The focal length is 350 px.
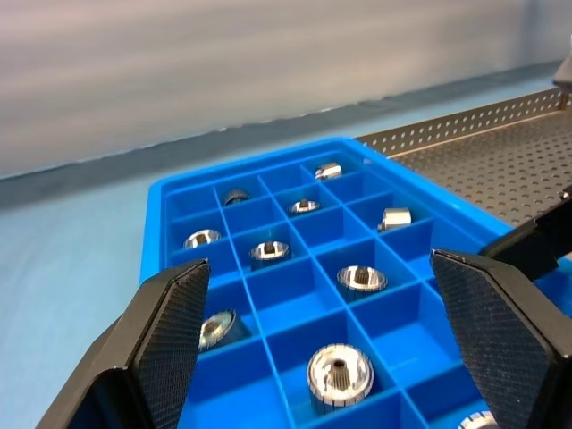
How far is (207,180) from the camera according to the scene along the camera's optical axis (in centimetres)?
36.9

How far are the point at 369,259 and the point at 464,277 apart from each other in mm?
179

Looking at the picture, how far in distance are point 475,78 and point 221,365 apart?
87.4 cm

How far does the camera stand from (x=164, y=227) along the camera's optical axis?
11.61 inches

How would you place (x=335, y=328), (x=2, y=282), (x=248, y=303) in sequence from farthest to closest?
(x=2, y=282) > (x=248, y=303) > (x=335, y=328)

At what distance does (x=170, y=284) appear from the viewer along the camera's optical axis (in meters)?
0.08

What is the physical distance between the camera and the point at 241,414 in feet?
0.63

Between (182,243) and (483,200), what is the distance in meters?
0.30

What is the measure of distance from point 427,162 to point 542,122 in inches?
9.08

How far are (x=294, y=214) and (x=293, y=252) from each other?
48 millimetres

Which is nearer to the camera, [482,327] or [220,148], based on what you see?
[482,327]

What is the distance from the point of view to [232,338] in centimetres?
21.0

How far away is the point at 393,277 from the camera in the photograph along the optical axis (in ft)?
0.80

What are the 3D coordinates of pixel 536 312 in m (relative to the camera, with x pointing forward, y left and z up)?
(0.067, -0.048, -0.018)

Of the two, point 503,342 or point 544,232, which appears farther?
point 544,232

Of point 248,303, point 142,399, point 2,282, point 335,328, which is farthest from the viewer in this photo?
point 2,282

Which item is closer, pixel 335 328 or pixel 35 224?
pixel 335 328

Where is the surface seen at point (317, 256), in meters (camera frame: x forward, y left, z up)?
(0.253, -0.022, -0.028)

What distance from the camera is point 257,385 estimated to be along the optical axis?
20.4 centimetres

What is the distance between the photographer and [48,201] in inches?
18.95

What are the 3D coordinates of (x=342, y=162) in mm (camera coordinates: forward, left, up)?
(395, -63, 63)

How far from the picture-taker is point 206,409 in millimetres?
197
